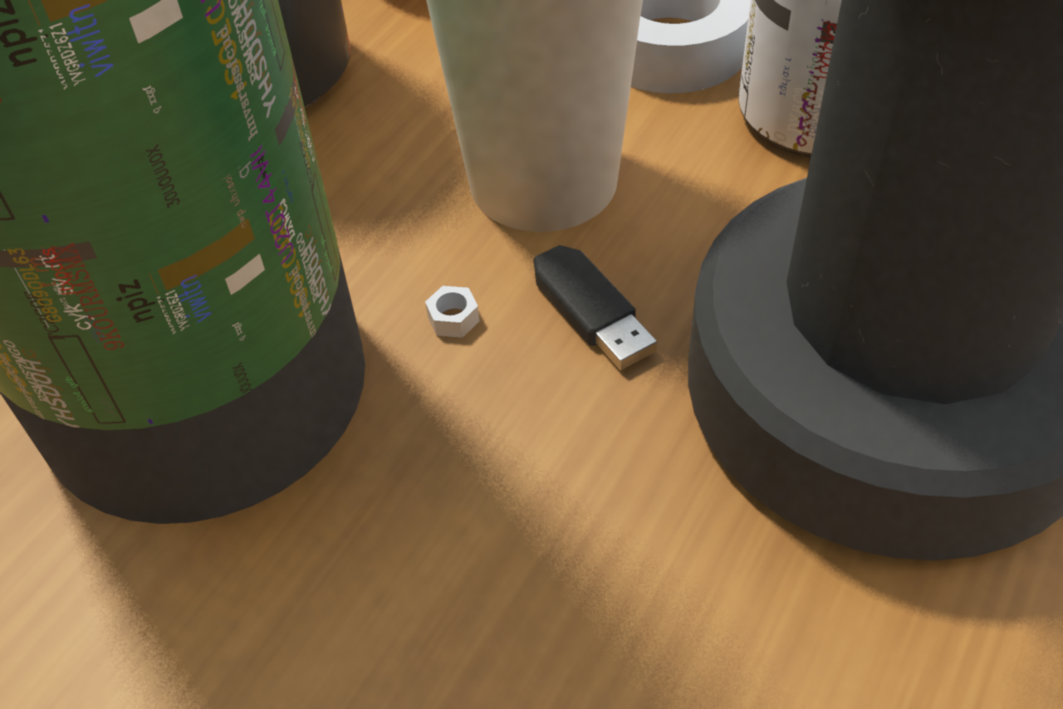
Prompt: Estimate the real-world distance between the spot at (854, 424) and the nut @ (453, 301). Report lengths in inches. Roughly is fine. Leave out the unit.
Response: 5

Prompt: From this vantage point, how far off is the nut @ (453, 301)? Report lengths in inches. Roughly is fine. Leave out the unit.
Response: 12

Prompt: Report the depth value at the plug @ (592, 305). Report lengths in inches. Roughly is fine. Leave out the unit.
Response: 12

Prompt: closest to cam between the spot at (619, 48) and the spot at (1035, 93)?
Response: spot at (1035, 93)

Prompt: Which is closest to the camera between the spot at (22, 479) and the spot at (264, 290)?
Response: spot at (264, 290)

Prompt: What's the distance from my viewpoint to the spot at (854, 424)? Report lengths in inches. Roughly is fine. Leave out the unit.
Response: 10

